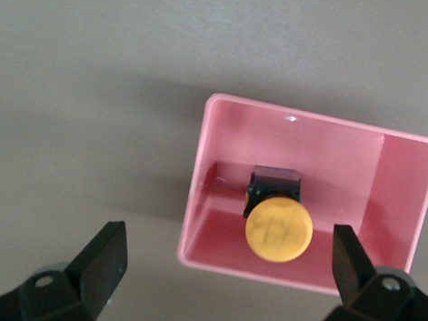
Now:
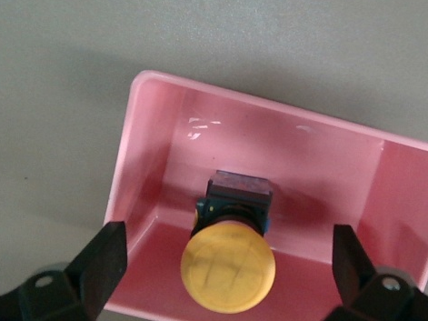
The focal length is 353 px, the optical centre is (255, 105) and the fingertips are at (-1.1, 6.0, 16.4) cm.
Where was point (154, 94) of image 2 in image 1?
[218, 110]
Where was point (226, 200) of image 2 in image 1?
[268, 185]
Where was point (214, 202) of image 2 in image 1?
[260, 187]
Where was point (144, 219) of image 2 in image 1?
[202, 206]
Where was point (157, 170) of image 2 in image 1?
[212, 168]
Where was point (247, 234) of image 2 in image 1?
[292, 204]
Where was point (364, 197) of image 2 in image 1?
[370, 180]
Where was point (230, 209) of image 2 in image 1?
[273, 191]
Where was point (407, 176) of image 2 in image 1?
[402, 161]
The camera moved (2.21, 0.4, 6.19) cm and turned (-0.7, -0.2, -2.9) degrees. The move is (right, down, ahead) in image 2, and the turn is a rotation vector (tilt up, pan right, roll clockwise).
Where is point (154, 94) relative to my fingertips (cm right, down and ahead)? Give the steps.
Same point in image 1: (218, 110)
Lens distortion: small
Without the rotation = (218, 110) rotated by (0.7, 0.2, 2.9) degrees = (219, 104)
Shift in x = 219 − 154 = 65 px
Pixels from centre = 219 − 255 = -36 px
Depth = (focal length × move right − pixels from centre × move ahead) ÷ shift = (353 × 2.21 − (-36) × 6.19) ÷ 65 = (780.13 − (-222.84)) ÷ 65 = 1002.97 ÷ 65 = 15.4 cm
Right of the camera = (x − centre x) × depth ÷ focal length = (154 − 255) × 15.4 ÷ 353 = -4.4 cm
Down from the camera = (y − centre y) × depth ÷ focal length = (94 − 105) × 15.4 ÷ 353 = -0.5 cm
Offset = (right, down, depth) − fingertips = (-4.4, -0.5, 15.4) − (-1.1, 6.0, 16.4) = (-3.3, -6.5, -1.0) cm
Would the fingertips close on that exact spot? no
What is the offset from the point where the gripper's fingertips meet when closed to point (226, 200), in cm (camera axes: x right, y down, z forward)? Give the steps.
Same point in image 1: (268, 185)
Lens distortion: small
Without the rotation = (268, 185) rotated by (0.7, 0.2, 2.9) degrees = (265, 181)
Shift in x = 265 − 226 = 39 px
Pixels from centre = 265 − 255 = 10 px
Depth = (focal length × move right − pixels from centre × move ahead) ÷ shift = (353 × 2.21 − 10 × 6.19) ÷ 39 = (780.13 − 61.9) ÷ 39 = 718.23 ÷ 39 = 18.4 cm
Right of the camera = (x − centre x) × depth ÷ focal length = (226 − 255) × 18.4 ÷ 353 = -1.5 cm
Down from the camera = (y − centre y) × depth ÷ focal length = (200 − 105) × 18.4 ÷ 353 = 5.0 cm
Offset = (right, down, depth) − fingertips = (-1.5, 5.0, 18.4) − (-1.1, 6.0, 16.4) = (-0.4, -1.0, 2.0) cm
Would the fingertips close on that exact spot? no
